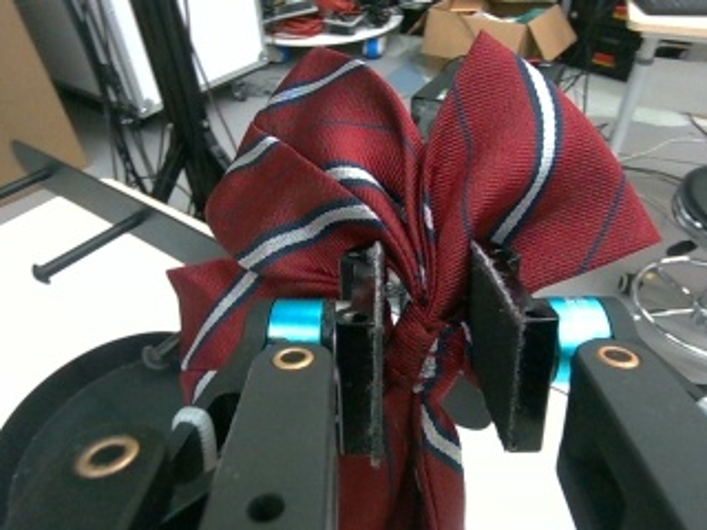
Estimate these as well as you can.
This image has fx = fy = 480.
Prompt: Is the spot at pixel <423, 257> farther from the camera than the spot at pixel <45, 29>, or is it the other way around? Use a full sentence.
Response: Of the spot at pixel <423, 257> and the spot at pixel <45, 29>, the one sitting further away is the spot at pixel <45, 29>.

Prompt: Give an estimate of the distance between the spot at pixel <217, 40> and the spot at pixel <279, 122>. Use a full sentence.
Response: The real-world distance between the spot at pixel <217, 40> and the spot at pixel <279, 122> is approximately 233.2 centimeters.

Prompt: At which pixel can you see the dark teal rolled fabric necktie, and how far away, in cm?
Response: This photo doesn't show any dark teal rolled fabric necktie.

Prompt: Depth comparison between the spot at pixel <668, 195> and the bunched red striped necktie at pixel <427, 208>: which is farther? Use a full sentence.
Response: Checking the spot at pixel <668, 195> against the bunched red striped necktie at pixel <427, 208>, the farther from the camera turns out to be the spot at pixel <668, 195>.

